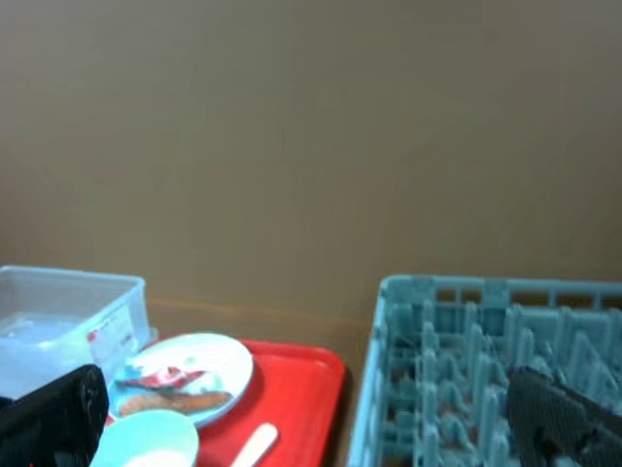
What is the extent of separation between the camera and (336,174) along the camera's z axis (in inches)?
24.08

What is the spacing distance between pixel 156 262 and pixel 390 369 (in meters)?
0.46

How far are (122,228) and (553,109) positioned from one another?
0.70 m

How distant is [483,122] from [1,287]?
80.4 centimetres

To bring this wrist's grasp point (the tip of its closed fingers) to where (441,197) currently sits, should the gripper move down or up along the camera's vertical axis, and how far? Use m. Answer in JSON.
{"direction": "up", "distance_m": 0.084}

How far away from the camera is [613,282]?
555mm

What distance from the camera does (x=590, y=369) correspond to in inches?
18.97

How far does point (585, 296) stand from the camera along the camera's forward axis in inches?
21.44

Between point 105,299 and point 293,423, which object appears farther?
point 105,299

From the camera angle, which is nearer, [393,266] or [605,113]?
[605,113]

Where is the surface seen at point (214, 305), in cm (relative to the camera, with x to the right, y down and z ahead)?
(-17.3, 12.9, 75.4)

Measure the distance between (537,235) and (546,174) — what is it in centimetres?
8.2

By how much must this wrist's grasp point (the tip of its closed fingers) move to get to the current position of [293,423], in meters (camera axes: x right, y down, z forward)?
(-0.019, 0.181, 0.382)

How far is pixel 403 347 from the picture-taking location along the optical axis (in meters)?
0.57

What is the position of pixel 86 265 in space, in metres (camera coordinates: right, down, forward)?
(-0.442, 0.063, 0.818)

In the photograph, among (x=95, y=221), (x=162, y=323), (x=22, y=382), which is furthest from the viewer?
(x=95, y=221)

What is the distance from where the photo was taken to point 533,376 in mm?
87

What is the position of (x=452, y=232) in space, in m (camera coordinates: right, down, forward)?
(0.199, -0.001, 0.592)

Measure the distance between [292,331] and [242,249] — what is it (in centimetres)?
15.7

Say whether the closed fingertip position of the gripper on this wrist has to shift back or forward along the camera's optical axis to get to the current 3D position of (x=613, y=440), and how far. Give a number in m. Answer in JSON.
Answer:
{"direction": "back", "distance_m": 0.031}

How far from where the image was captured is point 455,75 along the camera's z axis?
524mm

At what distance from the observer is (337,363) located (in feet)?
1.82

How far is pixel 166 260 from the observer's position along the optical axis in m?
0.76

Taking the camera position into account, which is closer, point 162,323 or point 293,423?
point 293,423

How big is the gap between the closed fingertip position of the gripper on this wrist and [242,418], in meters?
0.44

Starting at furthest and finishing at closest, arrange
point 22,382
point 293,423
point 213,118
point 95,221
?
point 95,221, point 213,118, point 22,382, point 293,423

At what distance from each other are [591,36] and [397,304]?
1.294 feet
